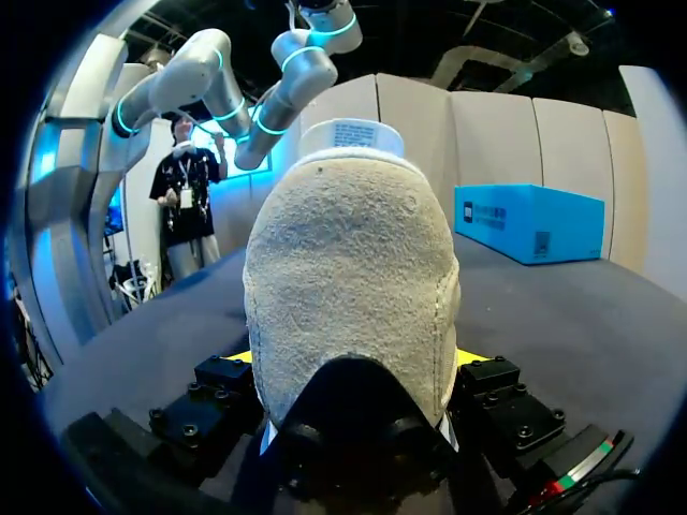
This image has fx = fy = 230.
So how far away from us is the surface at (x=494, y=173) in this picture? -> Looks like 155.3cm.
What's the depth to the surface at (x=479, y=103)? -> Roughly 140.1cm.
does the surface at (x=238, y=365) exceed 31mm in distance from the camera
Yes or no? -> yes
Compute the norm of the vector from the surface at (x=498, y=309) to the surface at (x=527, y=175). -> It comes to 195.8cm.
